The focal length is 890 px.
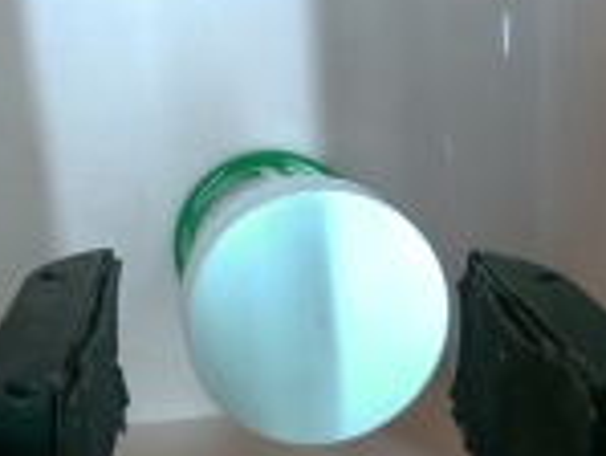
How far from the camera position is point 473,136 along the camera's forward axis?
188 mm

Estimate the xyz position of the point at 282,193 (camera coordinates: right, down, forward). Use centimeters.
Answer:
(-0.3, -0.5, 12.6)

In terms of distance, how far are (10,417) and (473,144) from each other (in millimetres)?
136

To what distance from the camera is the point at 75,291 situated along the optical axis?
0.299 feet

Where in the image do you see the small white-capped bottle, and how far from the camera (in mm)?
(307, 303), 127 mm

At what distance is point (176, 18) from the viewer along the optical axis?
0.563 ft

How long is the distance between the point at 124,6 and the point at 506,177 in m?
0.086

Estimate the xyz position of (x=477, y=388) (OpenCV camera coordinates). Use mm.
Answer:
(19, 18, 98)

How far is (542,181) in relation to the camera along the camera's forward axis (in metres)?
0.193

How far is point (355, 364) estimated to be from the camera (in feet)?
0.425

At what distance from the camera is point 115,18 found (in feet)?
0.555

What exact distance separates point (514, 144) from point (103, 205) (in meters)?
0.086

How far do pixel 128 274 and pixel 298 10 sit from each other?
0.063 meters

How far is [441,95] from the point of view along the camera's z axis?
0.605 feet

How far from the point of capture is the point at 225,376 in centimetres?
12.6
